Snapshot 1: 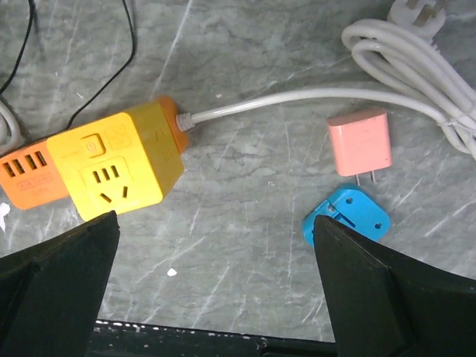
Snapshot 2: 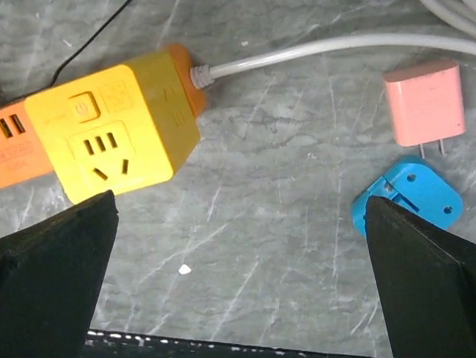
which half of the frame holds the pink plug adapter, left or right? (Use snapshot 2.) right
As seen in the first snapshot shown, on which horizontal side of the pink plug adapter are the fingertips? left
